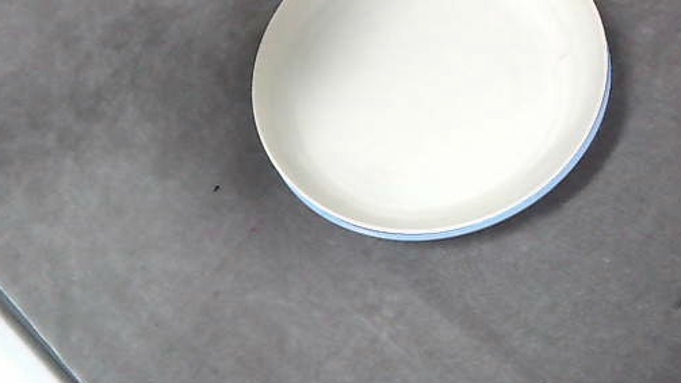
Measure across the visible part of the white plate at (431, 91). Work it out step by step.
Physical span ~ 20.2 cm
Edge pixels: (253, 98), (607, 98)
Span in the image = 607 - 253 = 354 px
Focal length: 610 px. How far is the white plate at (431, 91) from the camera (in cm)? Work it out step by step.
Depth = focal length * physical span / span in the image = 610 * 20.2 / 354 = 34.8 cm
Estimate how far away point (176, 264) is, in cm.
40.0
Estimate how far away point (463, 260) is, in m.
0.346
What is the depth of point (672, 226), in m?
0.320
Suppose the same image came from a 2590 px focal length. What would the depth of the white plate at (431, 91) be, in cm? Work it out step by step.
Depth = focal length * physical span / span in the image = 2590 * 20.2 / 354 = 147.8 cm
